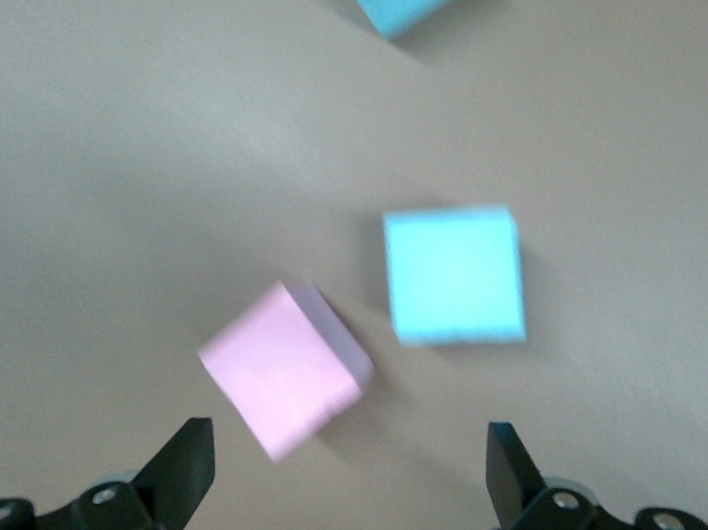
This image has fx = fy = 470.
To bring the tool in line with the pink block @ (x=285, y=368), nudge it left.
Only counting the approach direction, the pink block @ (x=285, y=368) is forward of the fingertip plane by 3 inches.
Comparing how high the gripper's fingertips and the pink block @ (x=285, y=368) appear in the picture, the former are lower.
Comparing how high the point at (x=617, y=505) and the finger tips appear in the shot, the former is lower.
